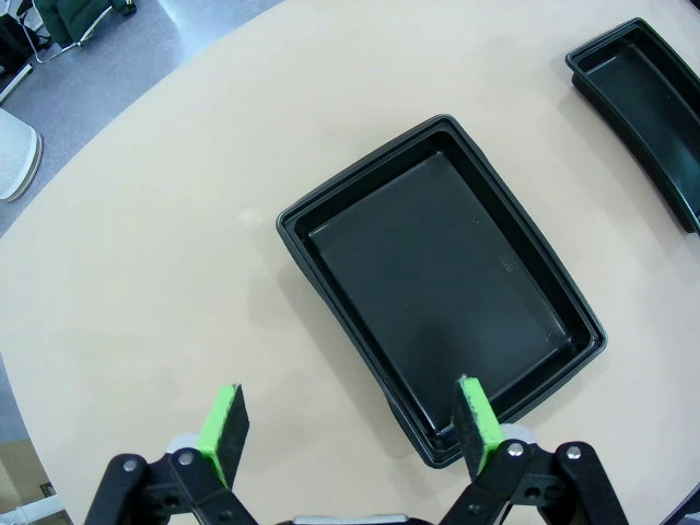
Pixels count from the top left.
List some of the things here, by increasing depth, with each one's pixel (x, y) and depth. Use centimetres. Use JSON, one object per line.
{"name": "black plastic tray", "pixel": [431, 267], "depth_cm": 25.8}
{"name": "black plastic tray", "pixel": [644, 91], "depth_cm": 26.7}

